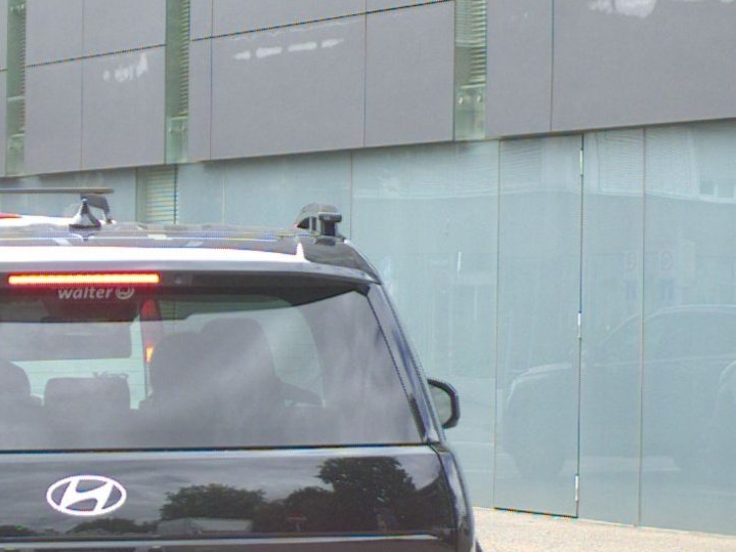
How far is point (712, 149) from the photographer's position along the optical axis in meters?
23.9

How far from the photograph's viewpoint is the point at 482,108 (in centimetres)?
2667

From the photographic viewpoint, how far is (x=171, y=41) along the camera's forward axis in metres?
32.0

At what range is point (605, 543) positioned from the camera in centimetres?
2111

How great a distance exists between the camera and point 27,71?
117 ft

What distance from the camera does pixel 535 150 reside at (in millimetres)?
26199

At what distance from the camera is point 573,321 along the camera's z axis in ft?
84.1

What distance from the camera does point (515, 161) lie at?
26.5 meters
